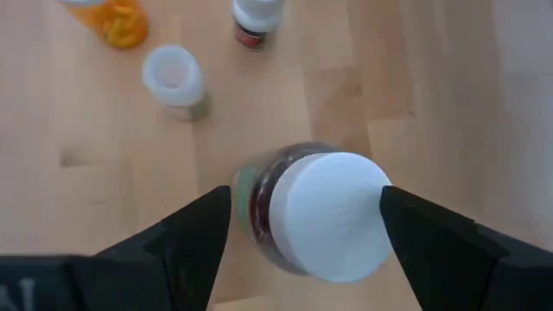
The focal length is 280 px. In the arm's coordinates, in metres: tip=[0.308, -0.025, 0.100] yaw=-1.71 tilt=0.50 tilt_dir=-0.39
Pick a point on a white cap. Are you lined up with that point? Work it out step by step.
White cap: pixel (371, 203)
Going straight down, the gripper lands at: (302, 204)
Offset right in the picture ≈ 0.025 m
Offset up in the picture ≈ 0.000 m
Picture right, in the arm's axes = (cos(yaw), sin(yaw)) = (cos(-1.71), sin(-1.71)) = (-0.139, -0.990)
Picture up, in the arm's axes = (-sin(yaw), cos(yaw)) = (0.990, -0.139)
Move = offset right · picture right + offset up · picture up = 0.025 · (-0.139, -0.990) + 0.000 · (0.990, -0.139) = (-0.003, -0.025) m
Goal = tip + move = (0.308, -0.025) + (-0.003, -0.025) = (0.305, -0.050) m
Length of the move = √((-0.003)² + (-0.025)²) = 0.025 m
Lined up (within 0.02 m)? 0.025 ≥ 0.02, so no
